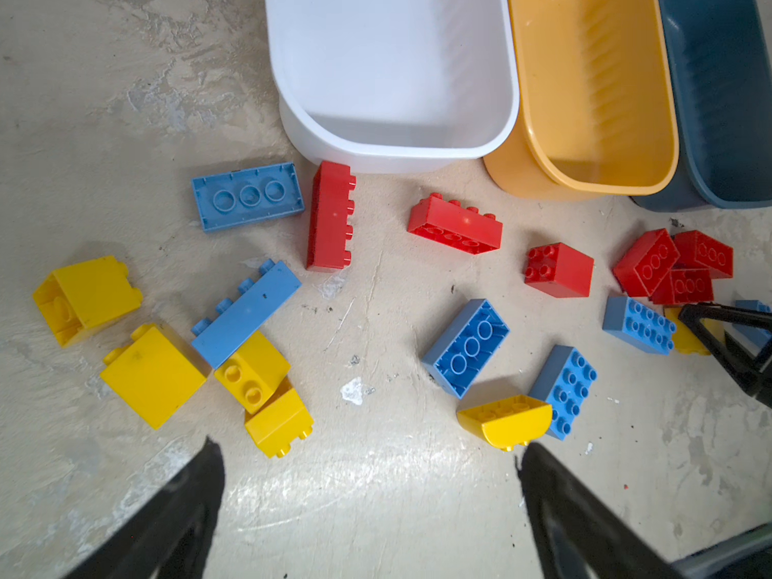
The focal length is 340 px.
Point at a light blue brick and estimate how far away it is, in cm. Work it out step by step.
Pixel: (475, 334)
Edge pixels: (447, 329), (486, 362)
Size in the image = sqrt((486 - 447)^2 + (362 - 329)^2) = 51 px
True size: about 3.8 cm
Depth = focal length * true size / size in the image = 340 * 3.8 / 51 = 25.3 cm
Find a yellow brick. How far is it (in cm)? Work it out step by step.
Pixel: (85, 295)
Edge pixels: (70, 265), (104, 326)
Size in the image = sqrt((104 - 70)^2 + (326 - 265)^2) = 70 px
True size: about 3.4 cm
Depth = focal length * true size / size in the image = 340 * 3.4 / 70 = 16.5 cm
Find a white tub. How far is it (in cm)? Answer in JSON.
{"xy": [393, 50], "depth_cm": 27.2}
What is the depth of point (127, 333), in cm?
20.0
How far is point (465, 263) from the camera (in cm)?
27.9
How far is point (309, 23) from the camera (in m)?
0.251
